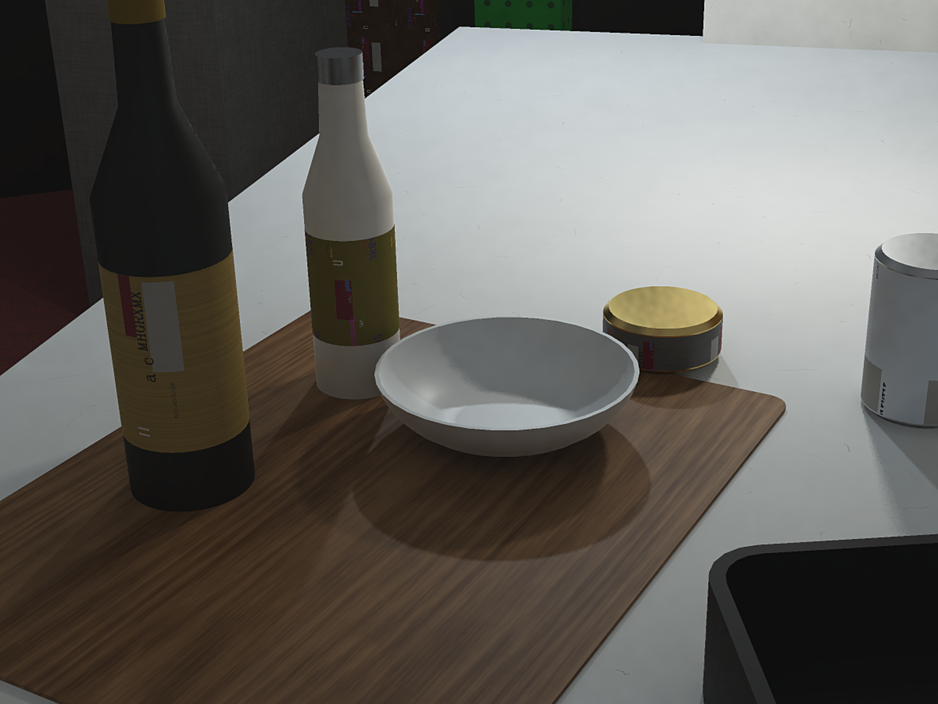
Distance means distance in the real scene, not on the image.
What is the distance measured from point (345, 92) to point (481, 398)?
0.222 m

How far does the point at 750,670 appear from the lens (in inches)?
23.91

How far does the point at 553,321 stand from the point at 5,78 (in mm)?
2883

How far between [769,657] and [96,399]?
0.515 m

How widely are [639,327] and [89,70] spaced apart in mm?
1937

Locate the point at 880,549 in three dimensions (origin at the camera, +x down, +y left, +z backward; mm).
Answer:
(94, -196, -692)

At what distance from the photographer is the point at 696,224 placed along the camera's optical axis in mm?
1296

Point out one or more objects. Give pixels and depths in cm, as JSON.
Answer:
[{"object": "bottle", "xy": [349, 236], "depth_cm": 94.1}]

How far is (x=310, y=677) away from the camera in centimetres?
71.5

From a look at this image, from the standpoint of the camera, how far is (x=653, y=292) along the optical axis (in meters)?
1.058

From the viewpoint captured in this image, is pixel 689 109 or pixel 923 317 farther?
pixel 689 109

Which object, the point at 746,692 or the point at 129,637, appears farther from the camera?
the point at 129,637

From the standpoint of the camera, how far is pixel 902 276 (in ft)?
2.959

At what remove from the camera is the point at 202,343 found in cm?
82.3

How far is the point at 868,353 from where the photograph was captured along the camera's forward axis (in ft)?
3.115

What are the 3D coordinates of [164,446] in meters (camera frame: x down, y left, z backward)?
(0.055, 0.177, -0.843)

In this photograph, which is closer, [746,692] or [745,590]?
[746,692]

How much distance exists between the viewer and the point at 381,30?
3469 millimetres
